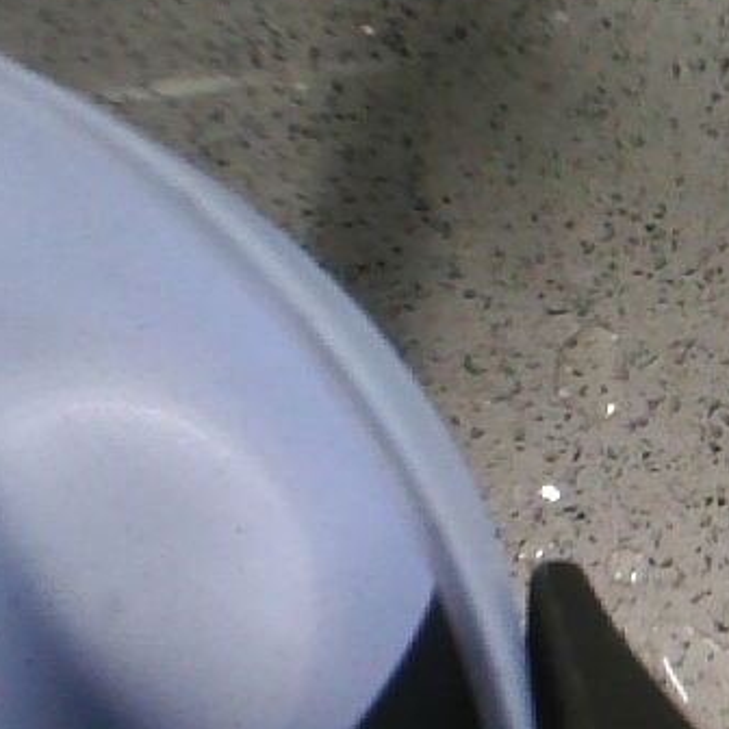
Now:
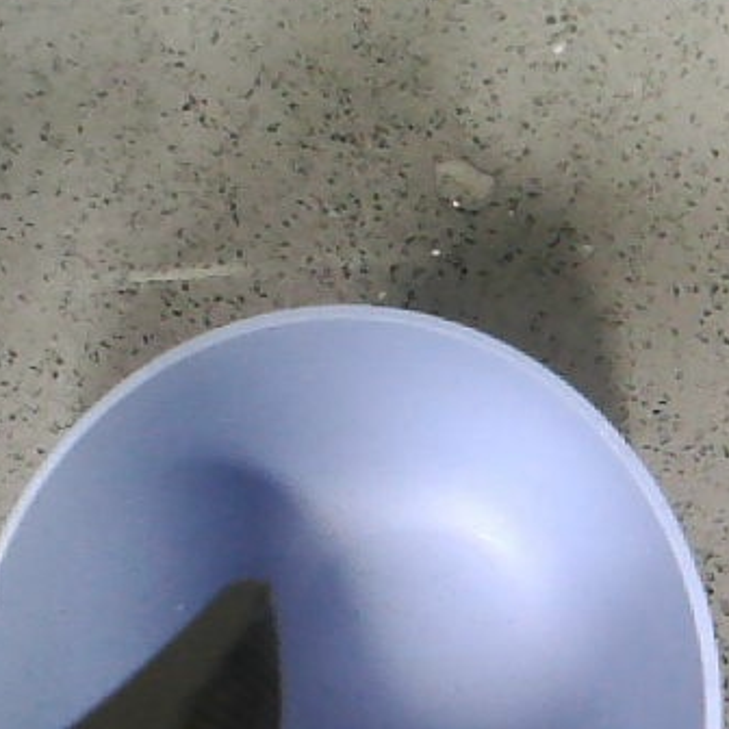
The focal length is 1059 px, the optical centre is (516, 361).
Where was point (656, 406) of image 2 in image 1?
[650, 221]
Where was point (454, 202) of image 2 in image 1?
out of view
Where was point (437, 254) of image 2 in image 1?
[368, 31]
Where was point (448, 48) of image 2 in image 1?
out of view
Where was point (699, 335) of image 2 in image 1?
[706, 126]
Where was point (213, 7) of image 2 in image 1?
out of view
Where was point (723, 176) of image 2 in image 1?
out of view
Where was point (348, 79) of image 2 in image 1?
out of view
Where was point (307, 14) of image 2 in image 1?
out of view
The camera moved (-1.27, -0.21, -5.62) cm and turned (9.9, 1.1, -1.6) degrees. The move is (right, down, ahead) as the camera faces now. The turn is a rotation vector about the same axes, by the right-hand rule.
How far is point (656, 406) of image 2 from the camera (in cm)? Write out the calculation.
Same point in image 1: (650, 221)
Lens distortion: small
Corrected for the turn = (650, 221) rotated by (-9.9, -1.1, 1.6) degrees = (630, 408)
Disparity in x = 630 - 656 = -26 px
Pixels from centre = 630 - 516 = 114 px
Depth = (focal length * move right - pixels from centre * move ahead) / disparity = (1059 * (-1.27) - 114 * (-5.62)) / (-26) = (-1344.93 - (-640.68)) / (-26) = -704.25 / (-26) = 27.1 cm
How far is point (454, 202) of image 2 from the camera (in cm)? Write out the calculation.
Same point in image 1: out of view, so can't triangulate
Depth ~ 29.5 cm
